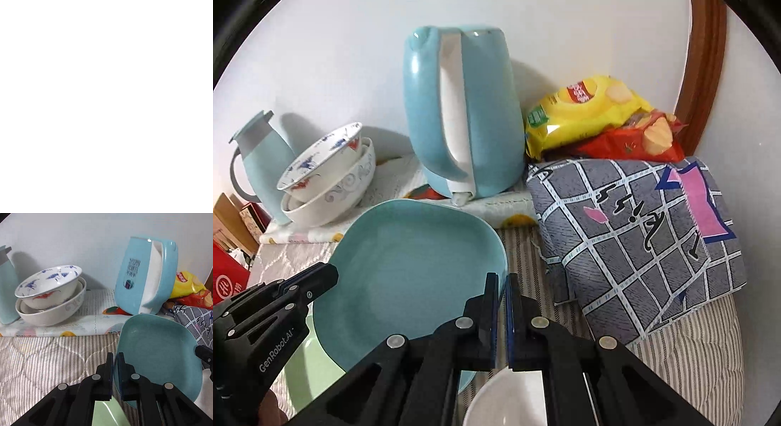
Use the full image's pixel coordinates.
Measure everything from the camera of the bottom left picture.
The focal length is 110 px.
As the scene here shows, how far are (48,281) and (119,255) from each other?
23.3cm

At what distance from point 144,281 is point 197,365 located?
0.19m

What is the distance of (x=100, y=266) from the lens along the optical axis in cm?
32.4

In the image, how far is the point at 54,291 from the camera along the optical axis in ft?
0.60

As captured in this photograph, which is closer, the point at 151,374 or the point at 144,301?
the point at 151,374

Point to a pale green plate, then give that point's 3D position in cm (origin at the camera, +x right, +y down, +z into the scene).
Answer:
(105, 419), at (-0.5, 16.1, 12.0)

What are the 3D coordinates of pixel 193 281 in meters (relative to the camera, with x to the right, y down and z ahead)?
(0.292, -0.140, 0.263)

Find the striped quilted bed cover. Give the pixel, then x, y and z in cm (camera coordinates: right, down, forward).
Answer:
[33,361], at (-16.7, 8.8, 19.0)

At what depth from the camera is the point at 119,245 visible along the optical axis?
27.4 centimetres

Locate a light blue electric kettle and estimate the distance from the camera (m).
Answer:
(144,276), 0.203 m

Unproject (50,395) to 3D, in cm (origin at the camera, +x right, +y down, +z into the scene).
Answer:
(-4.0, 5.0, 5.3)

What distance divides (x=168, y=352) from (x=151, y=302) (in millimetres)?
98

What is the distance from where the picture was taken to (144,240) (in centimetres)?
16.8

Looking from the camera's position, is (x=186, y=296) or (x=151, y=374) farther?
(x=186, y=296)

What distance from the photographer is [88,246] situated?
0.27 metres

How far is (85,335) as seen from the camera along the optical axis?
0.24 m

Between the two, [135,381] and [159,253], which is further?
[159,253]

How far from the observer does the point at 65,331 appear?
0.737 ft

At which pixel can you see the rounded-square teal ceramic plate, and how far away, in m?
[156,353], 0.147 m

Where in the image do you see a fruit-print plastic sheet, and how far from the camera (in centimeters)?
(49, 328), 22.7 centimeters

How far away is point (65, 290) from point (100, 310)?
123mm

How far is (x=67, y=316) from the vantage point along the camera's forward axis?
223 mm
